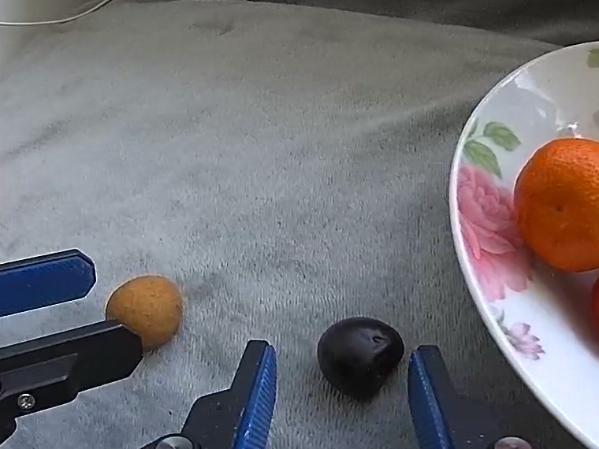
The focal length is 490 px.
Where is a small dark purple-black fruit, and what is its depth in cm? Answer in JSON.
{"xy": [362, 358], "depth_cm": 12.9}
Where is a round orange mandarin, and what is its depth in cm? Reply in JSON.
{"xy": [576, 204], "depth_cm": 11.4}
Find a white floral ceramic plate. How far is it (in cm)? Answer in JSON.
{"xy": [500, 242], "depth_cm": 13.2}
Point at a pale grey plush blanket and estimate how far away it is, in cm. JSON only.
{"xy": [334, 179], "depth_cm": 18.8}
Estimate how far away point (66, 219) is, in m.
0.207
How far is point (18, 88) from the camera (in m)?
0.308
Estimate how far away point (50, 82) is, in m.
0.299
